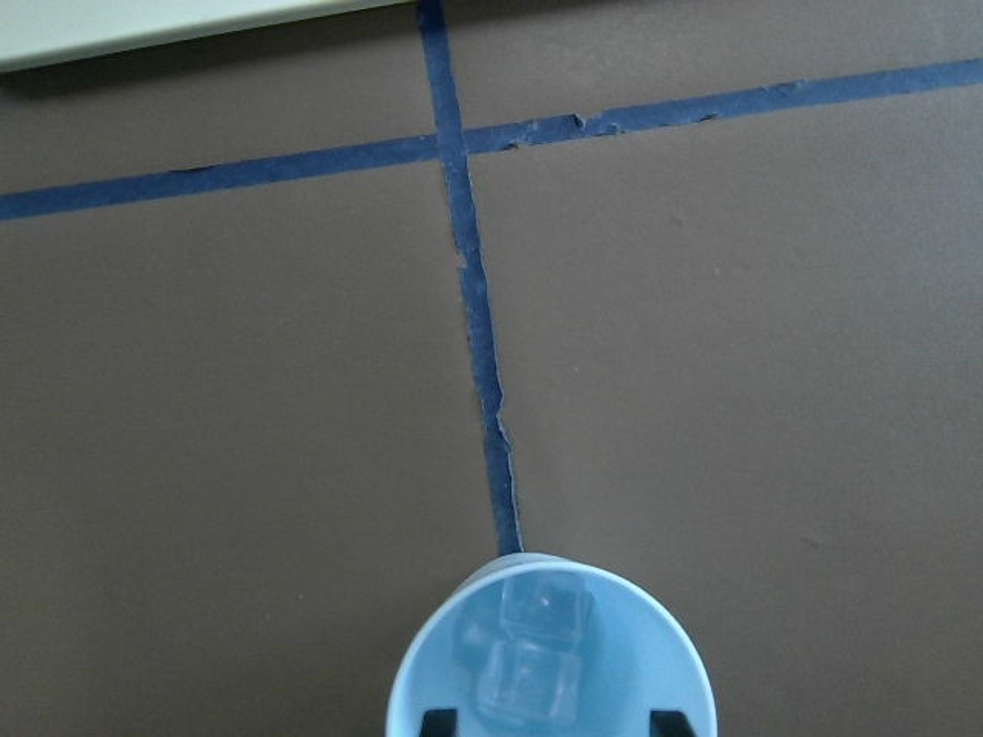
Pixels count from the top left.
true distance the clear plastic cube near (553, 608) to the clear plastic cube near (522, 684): 0.028 metres
